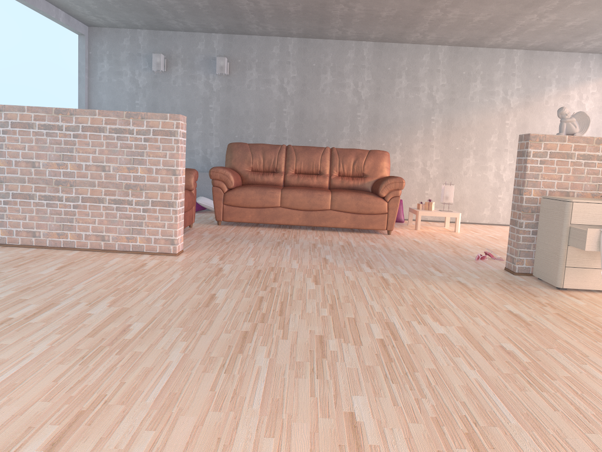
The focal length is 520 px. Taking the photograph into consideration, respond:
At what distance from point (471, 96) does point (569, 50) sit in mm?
1421

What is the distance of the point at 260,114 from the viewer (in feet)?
24.3

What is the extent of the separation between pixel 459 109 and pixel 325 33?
217 cm

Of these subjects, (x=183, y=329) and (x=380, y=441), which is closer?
(x=380, y=441)

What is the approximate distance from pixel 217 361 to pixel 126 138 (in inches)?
95.4

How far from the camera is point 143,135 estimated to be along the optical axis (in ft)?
12.6

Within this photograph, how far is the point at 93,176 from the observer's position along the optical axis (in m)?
3.89

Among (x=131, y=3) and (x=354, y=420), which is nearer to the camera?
(x=354, y=420)

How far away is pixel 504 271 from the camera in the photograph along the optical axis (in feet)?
13.3

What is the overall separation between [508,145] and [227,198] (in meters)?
4.19

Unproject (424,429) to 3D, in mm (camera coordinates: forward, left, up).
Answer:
(1536, -365, -598)

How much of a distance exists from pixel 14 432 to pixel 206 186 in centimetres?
611

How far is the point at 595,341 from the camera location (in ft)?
8.02

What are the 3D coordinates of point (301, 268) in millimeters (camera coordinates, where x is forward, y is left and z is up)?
(3745, -6, -306)

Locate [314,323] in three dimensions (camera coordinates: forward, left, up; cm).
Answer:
(249, -7, -46)

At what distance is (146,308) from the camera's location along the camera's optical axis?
258 cm

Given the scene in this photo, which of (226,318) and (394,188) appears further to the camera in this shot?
(394,188)

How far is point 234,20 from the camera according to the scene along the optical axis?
6564 mm

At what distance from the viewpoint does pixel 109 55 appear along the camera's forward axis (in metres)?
7.34

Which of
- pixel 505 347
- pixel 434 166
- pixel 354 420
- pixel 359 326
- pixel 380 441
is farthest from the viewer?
pixel 434 166

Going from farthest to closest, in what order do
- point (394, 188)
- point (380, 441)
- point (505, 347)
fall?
point (394, 188), point (505, 347), point (380, 441)

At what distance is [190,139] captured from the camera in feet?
24.5

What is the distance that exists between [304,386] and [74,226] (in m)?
2.82
